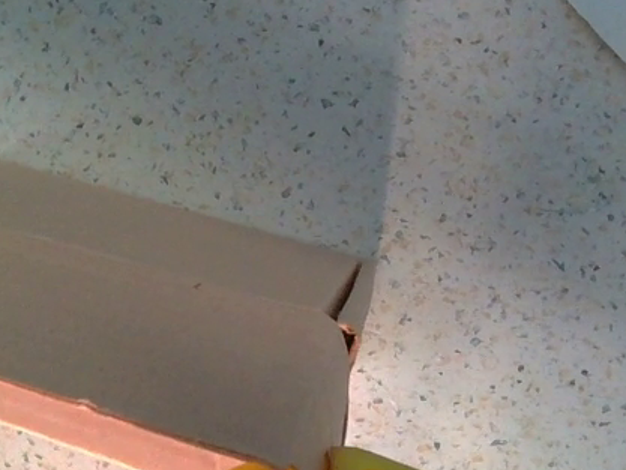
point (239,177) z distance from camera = 21 centimeters.
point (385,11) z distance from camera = 20 centimeters.
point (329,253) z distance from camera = 20 centimeters.
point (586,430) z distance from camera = 20 centimeters.
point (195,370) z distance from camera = 9 centimeters.
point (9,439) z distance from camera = 23 centimeters.
